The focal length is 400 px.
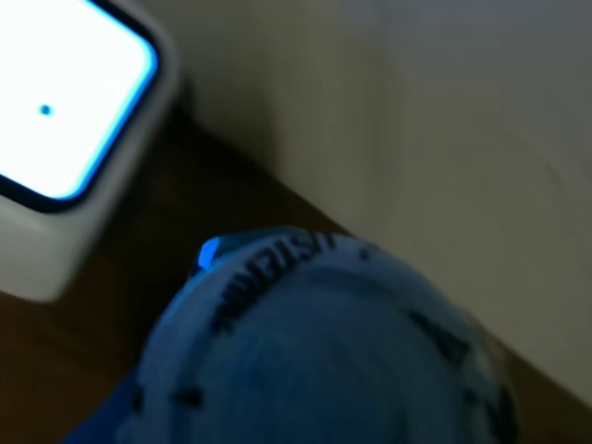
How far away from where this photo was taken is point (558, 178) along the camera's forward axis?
21.2 centimetres

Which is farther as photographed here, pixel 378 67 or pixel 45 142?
pixel 378 67

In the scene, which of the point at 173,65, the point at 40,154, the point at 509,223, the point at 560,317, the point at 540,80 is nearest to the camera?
the point at 40,154

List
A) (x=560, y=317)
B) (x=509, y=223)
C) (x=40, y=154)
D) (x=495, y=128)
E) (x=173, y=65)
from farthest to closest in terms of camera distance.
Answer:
(x=560, y=317)
(x=509, y=223)
(x=495, y=128)
(x=173, y=65)
(x=40, y=154)

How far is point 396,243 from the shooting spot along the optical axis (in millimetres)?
298

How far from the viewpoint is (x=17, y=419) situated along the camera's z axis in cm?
16.1

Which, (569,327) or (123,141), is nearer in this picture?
(123,141)

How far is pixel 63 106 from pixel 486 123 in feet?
0.593

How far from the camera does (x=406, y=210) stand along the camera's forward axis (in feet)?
0.866

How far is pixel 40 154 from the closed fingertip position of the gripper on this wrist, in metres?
0.100

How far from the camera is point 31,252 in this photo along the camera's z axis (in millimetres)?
124

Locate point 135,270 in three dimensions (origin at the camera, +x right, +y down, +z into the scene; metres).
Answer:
(-0.087, 0.026, 0.210)

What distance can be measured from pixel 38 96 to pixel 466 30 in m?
0.161

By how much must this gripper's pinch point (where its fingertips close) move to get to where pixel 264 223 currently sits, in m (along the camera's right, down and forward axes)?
(-0.013, -0.033, 0.179)

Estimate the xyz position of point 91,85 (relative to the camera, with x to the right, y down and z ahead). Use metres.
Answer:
(-0.072, -0.048, 0.135)

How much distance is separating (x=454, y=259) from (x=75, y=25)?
264mm

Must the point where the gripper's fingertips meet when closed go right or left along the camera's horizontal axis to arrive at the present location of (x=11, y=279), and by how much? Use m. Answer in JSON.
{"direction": "left", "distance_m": 0.087}

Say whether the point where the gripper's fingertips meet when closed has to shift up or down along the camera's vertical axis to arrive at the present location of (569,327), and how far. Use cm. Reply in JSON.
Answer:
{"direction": "down", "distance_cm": 4.7}

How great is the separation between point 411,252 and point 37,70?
25.4 centimetres

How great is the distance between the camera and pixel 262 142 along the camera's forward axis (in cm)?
26.0

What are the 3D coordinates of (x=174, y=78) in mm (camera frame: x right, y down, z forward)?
(-47, -55, 150)

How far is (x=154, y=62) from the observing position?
0.481 feet

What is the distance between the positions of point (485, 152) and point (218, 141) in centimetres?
15.9

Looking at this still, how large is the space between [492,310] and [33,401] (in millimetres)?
321

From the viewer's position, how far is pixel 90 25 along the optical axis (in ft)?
0.449

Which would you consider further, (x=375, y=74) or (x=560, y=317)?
(x=560, y=317)

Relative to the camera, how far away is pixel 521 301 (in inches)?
12.37
